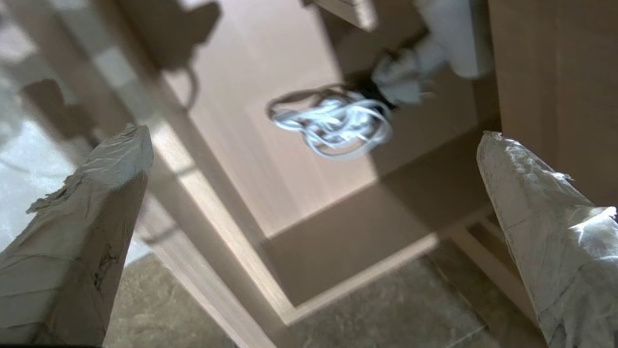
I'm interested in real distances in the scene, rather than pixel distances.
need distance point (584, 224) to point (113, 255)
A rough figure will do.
9 centimeters
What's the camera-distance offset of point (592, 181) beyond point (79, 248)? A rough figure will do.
19 centimeters
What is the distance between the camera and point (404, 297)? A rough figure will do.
57 centimeters
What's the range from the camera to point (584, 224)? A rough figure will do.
8 centimeters
